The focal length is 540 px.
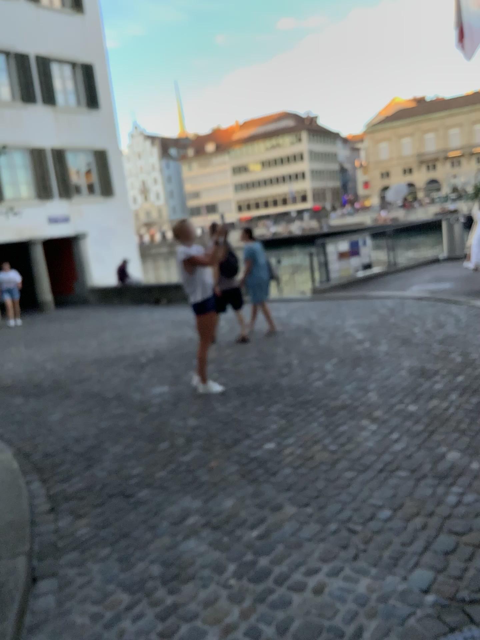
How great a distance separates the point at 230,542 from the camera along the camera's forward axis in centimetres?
262

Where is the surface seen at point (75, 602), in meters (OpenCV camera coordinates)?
(-0.70, 1.24, 2.33)

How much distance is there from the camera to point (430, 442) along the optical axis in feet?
11.7

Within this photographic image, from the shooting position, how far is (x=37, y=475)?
3.82m

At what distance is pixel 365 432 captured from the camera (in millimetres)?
3842

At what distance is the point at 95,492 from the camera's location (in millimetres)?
3410

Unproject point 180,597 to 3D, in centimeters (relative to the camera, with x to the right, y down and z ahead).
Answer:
(-24, 118, 225)

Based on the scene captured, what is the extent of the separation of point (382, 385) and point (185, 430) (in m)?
1.83

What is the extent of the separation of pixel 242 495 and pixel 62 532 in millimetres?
1007

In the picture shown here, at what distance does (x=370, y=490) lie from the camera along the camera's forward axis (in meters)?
2.99

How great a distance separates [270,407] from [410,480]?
69.3 inches

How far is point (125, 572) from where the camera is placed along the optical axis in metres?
2.49

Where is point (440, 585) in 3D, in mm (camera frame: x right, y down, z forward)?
(796, 1076, 2143)

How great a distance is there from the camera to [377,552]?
7.87ft

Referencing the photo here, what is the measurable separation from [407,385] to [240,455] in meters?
1.89

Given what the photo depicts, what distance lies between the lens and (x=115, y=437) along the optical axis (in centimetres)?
437
